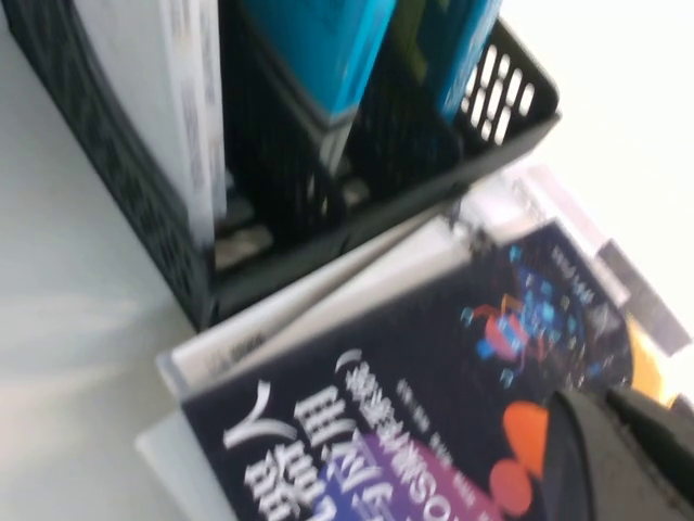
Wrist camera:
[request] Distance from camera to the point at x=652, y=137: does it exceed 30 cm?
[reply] Yep.
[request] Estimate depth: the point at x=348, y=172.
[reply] Depth: 47.0 cm.
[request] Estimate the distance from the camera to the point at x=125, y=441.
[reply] About 37.9 cm.
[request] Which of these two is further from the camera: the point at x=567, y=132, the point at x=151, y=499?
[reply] The point at x=567, y=132 sits farther back.
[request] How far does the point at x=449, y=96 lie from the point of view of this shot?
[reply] The depth is 37.0 cm.
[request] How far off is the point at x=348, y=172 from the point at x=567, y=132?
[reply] Best guess: 19.7 cm.
